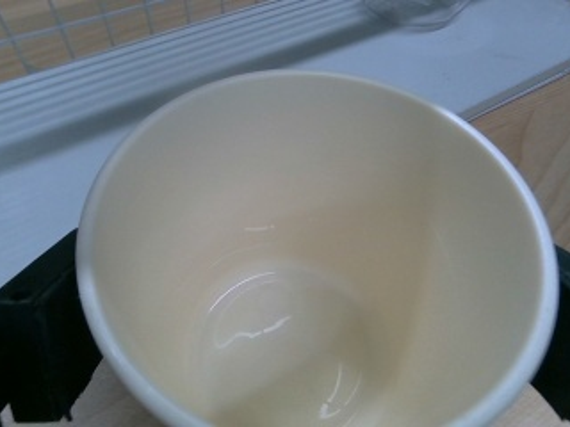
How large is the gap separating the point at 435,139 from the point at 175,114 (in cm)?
5.9

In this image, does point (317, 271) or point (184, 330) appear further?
point (317, 271)

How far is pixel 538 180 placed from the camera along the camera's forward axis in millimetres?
200

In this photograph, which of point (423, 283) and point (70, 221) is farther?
point (70, 221)

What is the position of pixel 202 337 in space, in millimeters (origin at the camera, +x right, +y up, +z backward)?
(-24, -36, -109)

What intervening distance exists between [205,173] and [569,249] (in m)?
0.167

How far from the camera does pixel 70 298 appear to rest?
67mm

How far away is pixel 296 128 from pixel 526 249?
2.16 inches

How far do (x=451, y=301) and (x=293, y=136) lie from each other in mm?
53

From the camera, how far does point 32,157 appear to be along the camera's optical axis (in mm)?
168

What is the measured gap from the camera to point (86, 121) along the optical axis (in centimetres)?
18.4

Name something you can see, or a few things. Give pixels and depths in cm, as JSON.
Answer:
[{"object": "cream cup", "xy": [307, 267], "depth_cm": 12.6}]

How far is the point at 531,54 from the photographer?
0.238 meters

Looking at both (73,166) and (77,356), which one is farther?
(73,166)

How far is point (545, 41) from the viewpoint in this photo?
0.248m

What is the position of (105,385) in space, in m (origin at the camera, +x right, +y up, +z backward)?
(-0.061, -0.059, -0.126)

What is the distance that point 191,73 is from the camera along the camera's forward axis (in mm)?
209

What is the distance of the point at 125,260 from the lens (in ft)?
0.252
